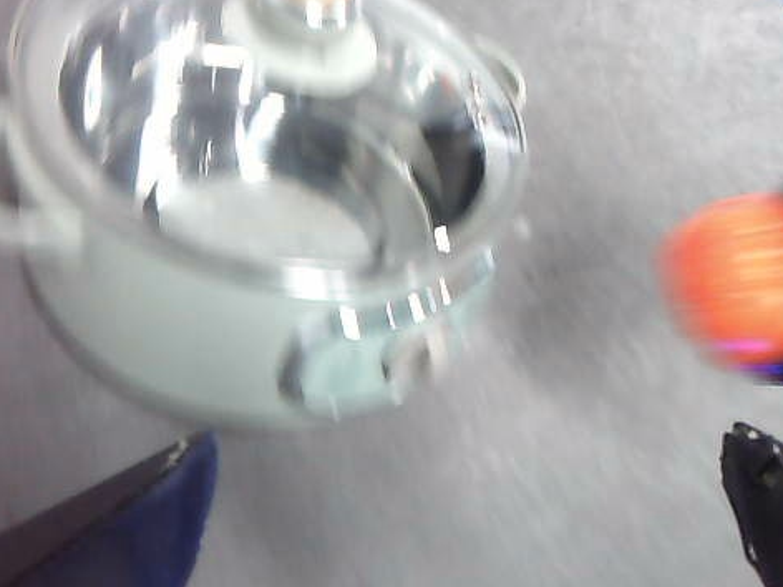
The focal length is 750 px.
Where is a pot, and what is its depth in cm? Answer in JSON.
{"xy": [179, 299], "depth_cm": 31.4}
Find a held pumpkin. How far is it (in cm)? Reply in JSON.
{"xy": [755, 281], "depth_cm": 28.4}
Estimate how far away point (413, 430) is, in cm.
44.0
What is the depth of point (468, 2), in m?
0.739
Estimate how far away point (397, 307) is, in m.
0.333
